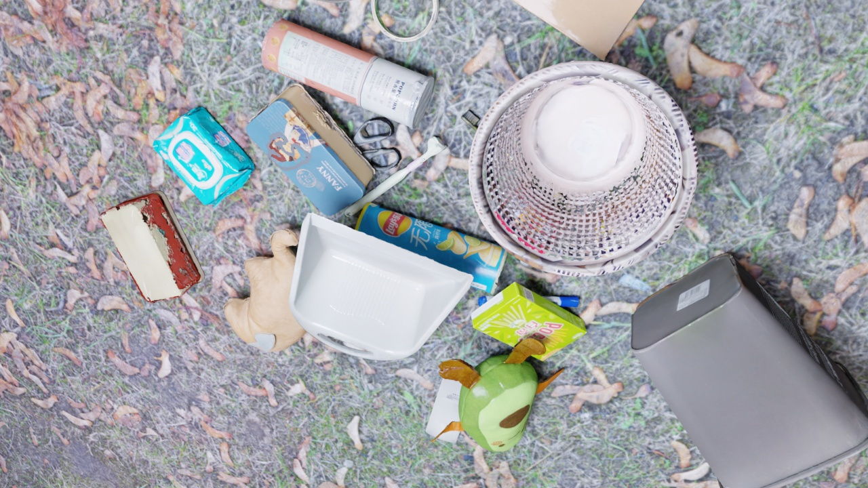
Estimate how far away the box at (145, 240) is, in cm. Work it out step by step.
Opposite edges: (129, 199), (178, 297)
Real span parallel to the image plane ≈ 17.5 cm
Span in the image = √((178 - 129)² + (297 - 199)²) = 110 px
Focal length ≈ 620 px
Distance from the camera = focal length · real span / span in the image = 620 · 17.5 / 110 = 98.6 cm
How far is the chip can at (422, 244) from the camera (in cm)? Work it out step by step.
Opposite edges: (356, 222), (501, 271)
Real span parallel to the image plane ≈ 21.6 cm
Span in the image = √((501 - 356)² + (271 - 222)²) = 153 px
Distance from the camera = focal length · real span / span in the image = 620 · 21.6 / 153 = 87.5 cm
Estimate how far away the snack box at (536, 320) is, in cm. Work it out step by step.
Opposite edges: (470, 316), (586, 332)
Real span parallel to the image plane ≈ 16.3 cm
Span in the image = √((586 - 470)² + (332 - 316)²) = 117 px
Distance from the camera = focal length · real span / span in the image = 620 · 16.3 / 117 = 86.4 cm
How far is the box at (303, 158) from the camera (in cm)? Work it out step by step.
Opposite edges: (268, 104), (358, 200)
Real span parallel to the image plane ≈ 17.9 cm
Span in the image = √((358 - 268)² + (200 - 104)²) = 132 px
Distance from the camera = focal length · real span / span in the image = 620 · 17.9 / 132 = 84.1 cm
